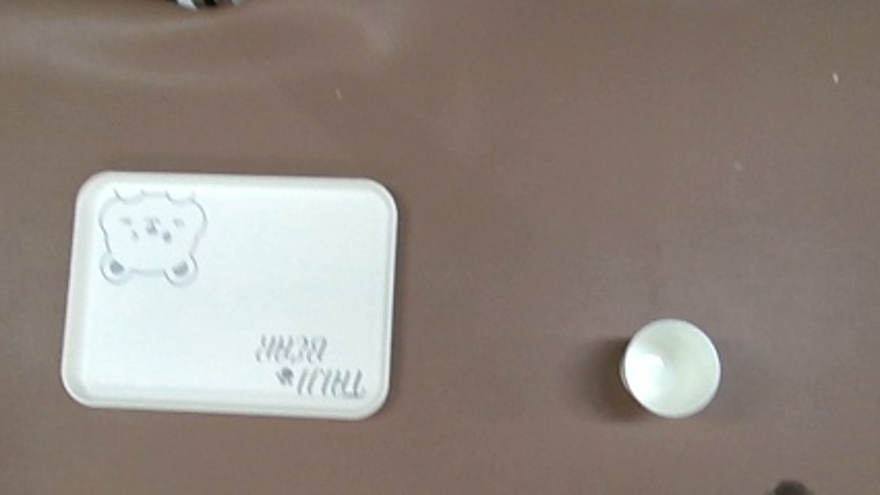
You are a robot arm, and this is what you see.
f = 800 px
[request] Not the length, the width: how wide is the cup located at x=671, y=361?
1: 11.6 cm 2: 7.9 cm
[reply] 2: 7.9 cm
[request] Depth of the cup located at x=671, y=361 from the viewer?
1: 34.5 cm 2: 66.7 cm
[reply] 2: 66.7 cm
